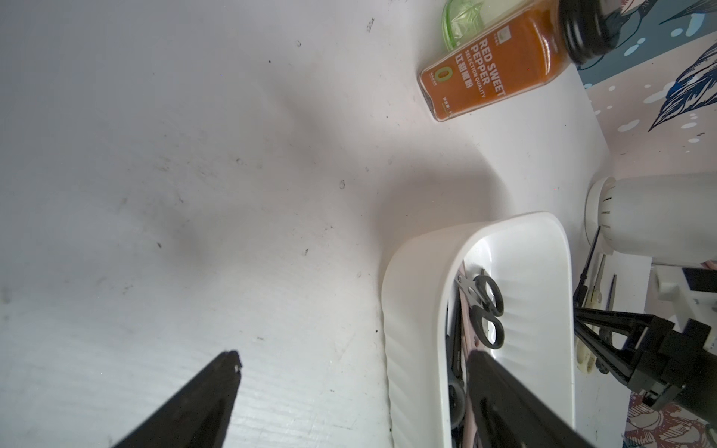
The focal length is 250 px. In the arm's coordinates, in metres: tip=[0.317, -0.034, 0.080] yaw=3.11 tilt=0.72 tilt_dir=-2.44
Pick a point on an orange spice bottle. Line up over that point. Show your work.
Orange spice bottle: at (553, 33)
Going straight down, the gripper lands at: (292, 307)
Error right in the picture ≈ 0.114 m
Error up in the picture ≈ 0.144 m
Picture right, in the arm's axes = (cos(yaw), sin(yaw)) = (cos(3.11), sin(3.11)) = (-1.000, 0.032)
Picture up, in the arm's axes = (-sin(yaw), cos(yaw)) = (-0.032, -1.000)
Move = error right × picture right + error up × picture up = 0.114 × (-1.000, 0.032) + 0.144 × (-0.032, -1.000) = (-0.119, -0.140) m
New position = tip + move = (0.317, -0.034) + (-0.119, -0.140) = (0.198, -0.174) m
Distance to move = √((-0.119)² + (-0.140)²) = 0.184 m
Lined up already (within 0.02 m)? 0.184 ≥ 0.02, so no
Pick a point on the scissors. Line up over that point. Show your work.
Scissors: at (486, 308)
Going straight down, the gripper lands at: (292, 307)
Error right in the picture ≈ 0.174 m
Error up in the picture ≈ -0.028 m
Picture right, in the arm's axes = (cos(yaw), sin(yaw)) = (cos(3.11), sin(3.11)) = (-1.000, 0.032)
Picture up, in the arm's axes = (-sin(yaw), cos(yaw)) = (-0.032, -1.000)
Move = error right × picture right + error up × picture up = 0.174 × (-1.000, 0.032) + (-0.028) × (-0.032, -1.000) = (-0.173, 0.034) m
New position = tip + move = (0.317, -0.034) + (-0.173, 0.034) = (0.144, 0.000) m
Distance to move = √((-0.173)² + 0.034²) = 0.176 m
Lined up already (within 0.02 m)? 0.176 ≥ 0.02, so no
